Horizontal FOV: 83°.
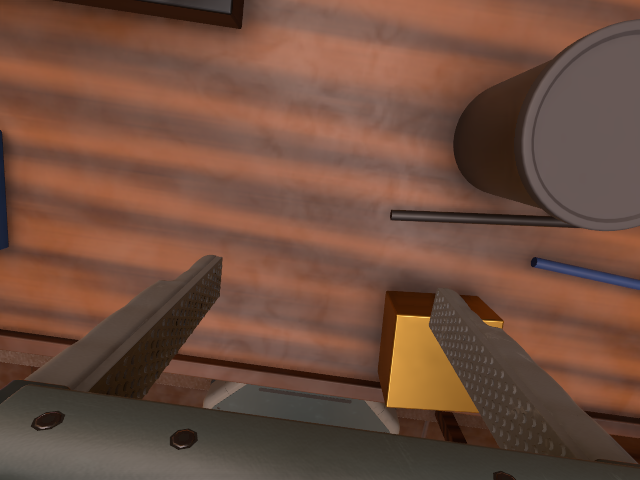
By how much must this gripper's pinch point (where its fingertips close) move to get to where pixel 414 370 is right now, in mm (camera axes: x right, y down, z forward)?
(77, 83, 106)

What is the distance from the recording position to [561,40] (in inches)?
11.83

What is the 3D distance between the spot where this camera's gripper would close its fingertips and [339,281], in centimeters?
14.8

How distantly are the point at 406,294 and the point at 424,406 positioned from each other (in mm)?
98

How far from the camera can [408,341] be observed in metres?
0.31

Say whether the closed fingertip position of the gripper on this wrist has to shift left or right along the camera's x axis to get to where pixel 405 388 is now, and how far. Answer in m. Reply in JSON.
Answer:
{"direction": "right", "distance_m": 0.070}

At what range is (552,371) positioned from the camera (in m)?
0.37

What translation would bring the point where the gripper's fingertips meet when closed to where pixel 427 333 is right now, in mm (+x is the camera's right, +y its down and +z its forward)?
(86, 49, 98)

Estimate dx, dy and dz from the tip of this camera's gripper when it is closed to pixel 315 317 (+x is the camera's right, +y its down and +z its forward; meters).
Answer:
(-0.009, 0.048, 0.156)

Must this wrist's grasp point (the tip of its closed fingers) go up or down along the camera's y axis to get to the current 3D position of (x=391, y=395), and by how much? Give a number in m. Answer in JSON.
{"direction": "down", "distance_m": 0.107}

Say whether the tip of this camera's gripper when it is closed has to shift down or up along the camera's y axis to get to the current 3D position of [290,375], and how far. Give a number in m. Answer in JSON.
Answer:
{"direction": "down", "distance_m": 0.107}

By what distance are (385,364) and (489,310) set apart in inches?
4.08

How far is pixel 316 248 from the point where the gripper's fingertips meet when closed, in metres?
0.14

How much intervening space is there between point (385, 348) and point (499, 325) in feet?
0.33

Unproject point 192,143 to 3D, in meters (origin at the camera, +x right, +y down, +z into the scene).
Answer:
(-0.114, -0.086, 0.325)

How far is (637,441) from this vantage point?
0.57 metres

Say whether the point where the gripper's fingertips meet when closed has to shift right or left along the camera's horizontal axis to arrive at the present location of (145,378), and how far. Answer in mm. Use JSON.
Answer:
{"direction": "left", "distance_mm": 62}

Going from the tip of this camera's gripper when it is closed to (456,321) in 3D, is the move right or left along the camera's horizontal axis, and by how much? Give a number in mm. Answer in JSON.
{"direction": "right", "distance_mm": 60}

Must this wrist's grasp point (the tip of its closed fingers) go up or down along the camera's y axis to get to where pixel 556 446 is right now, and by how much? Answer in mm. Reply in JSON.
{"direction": "down", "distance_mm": 25}

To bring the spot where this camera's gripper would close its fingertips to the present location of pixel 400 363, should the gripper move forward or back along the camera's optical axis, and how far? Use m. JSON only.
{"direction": "forward", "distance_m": 0.104}
